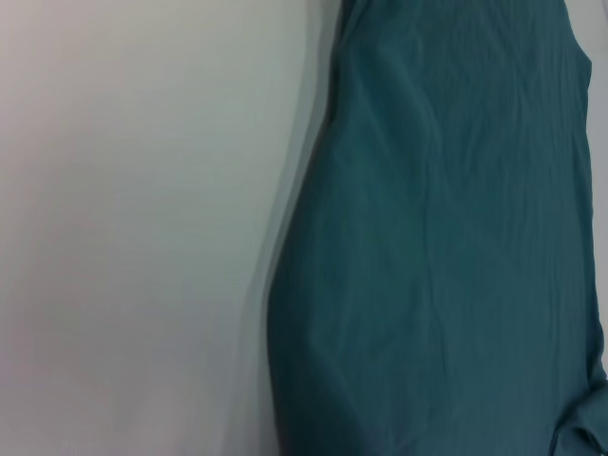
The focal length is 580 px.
How much distance separates the camera from the surface at (589, 62)?
Options: 56 in | 29 in | 108 in
Answer:
29 in
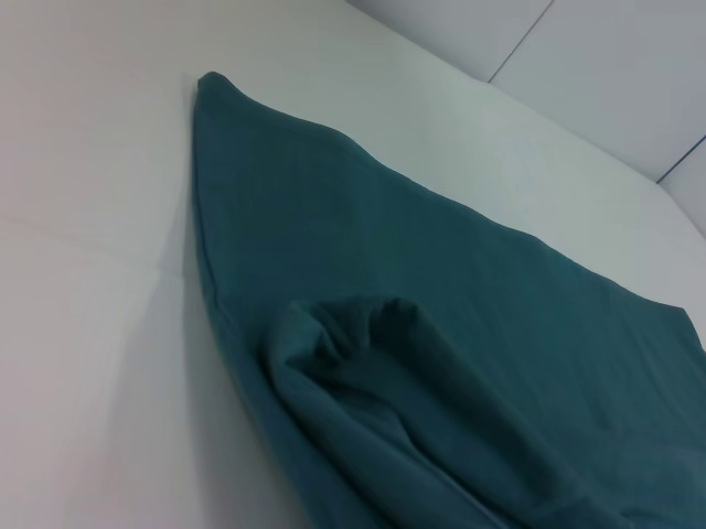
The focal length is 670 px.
How much distance separates the camera from the surface at (211, 103)?
Options: 17 in | 8 in
Answer:
17 in
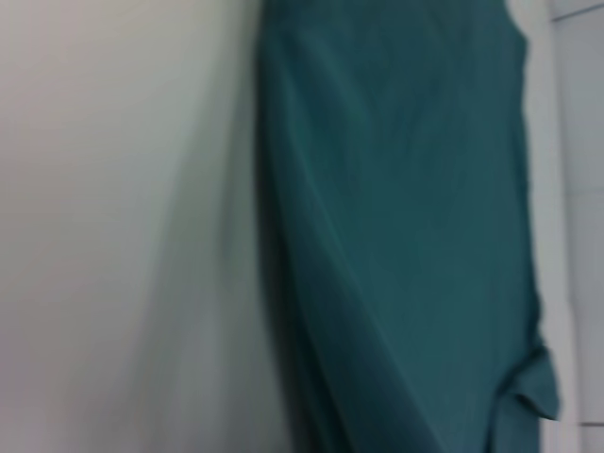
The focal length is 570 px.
How much distance separates the camera from the surface at (18, 129)?
Options: 6 in | 11 in
Answer:
6 in
